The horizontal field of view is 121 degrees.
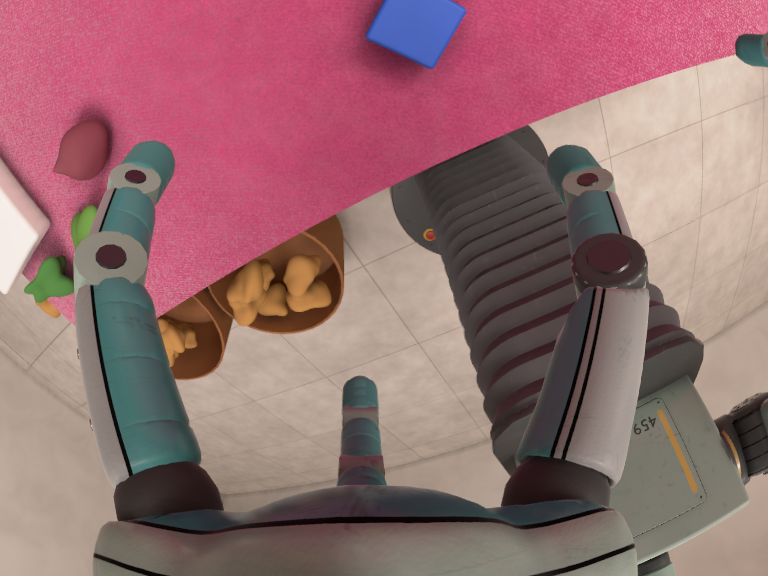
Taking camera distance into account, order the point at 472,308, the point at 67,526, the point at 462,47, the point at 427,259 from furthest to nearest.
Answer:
the point at 67,526 > the point at 427,259 > the point at 472,308 > the point at 462,47

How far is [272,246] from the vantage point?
0.59 metres

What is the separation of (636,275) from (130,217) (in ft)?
0.37

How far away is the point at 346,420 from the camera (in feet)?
0.52

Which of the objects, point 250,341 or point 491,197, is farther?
point 250,341

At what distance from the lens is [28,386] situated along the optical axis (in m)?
2.04

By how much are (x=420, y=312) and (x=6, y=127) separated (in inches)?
68.39

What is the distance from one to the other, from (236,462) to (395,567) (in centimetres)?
363.5

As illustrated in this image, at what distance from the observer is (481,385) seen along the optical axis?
0.50 meters

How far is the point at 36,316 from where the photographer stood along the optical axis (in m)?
1.67

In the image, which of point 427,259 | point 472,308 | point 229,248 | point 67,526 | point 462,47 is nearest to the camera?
point 462,47

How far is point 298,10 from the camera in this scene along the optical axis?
1.179ft

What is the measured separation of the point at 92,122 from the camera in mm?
383

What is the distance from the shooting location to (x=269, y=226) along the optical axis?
56.5cm

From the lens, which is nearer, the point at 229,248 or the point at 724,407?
the point at 229,248

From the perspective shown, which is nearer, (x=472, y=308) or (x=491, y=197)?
(x=472, y=308)

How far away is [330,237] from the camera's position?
1.22m

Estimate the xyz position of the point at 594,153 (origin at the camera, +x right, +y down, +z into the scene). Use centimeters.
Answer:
(87.9, -56.2, 127.6)

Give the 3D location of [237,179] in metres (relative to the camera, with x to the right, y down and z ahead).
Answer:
(-0.223, -0.165, 0.508)

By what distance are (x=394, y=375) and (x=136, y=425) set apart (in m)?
2.15

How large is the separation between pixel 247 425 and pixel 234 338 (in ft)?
3.31

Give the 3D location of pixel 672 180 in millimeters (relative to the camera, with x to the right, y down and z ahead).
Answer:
(1418, -529, 1344)

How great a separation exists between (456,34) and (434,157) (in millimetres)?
184
